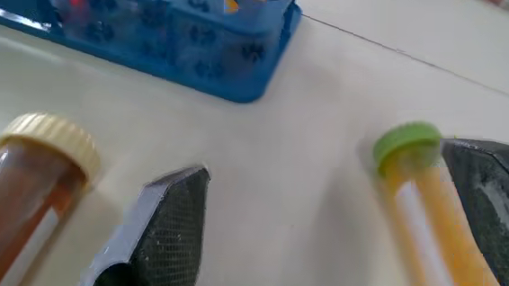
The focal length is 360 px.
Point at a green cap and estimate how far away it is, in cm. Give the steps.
Pixel: (414, 132)
Edge pixels: (374, 158), (433, 125)
Span in the image = √((433 − 374)² + (158 − 125)²) = 68 px
True span ≈ 3.1 cm
Distance from the camera = focal length × true span / span in the image = 360 × 3.1 / 68 = 16.4 cm
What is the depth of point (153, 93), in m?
0.178
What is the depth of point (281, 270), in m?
0.134
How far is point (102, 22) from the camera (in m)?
0.187
